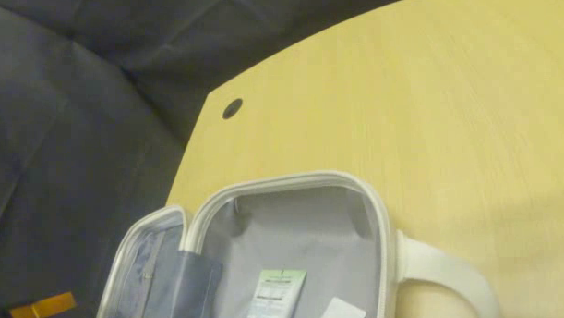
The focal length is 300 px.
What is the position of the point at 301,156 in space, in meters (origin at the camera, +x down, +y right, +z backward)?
(-0.004, 0.024, -0.363)

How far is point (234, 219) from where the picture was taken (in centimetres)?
33.1

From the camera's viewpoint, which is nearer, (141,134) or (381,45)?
(381,45)

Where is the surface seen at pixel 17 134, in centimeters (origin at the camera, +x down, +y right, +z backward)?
(-15.7, -88.9, -70.9)

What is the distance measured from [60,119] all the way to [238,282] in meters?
0.97

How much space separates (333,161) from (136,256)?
31.5 centimetres

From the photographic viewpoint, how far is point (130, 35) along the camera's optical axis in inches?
28.53

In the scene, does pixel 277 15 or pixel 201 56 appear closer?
pixel 277 15

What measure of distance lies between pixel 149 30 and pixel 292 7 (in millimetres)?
407

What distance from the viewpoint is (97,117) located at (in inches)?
35.18

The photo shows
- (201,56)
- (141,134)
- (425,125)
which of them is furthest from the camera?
(141,134)

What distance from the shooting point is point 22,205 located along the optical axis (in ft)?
2.28

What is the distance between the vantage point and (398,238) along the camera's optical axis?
18.3cm

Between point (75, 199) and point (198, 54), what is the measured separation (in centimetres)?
69.3

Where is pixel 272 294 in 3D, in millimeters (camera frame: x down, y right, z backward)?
(147, -7, -258)

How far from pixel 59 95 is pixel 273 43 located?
2.328 ft

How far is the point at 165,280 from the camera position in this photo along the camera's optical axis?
28.7 centimetres

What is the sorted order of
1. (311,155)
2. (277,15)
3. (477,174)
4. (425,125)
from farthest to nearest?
(277,15) > (311,155) > (425,125) > (477,174)

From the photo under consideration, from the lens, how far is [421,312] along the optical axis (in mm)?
179

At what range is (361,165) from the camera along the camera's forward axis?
11.85 inches

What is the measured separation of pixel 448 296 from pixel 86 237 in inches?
41.80

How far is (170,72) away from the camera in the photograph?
894mm

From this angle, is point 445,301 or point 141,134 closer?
point 445,301
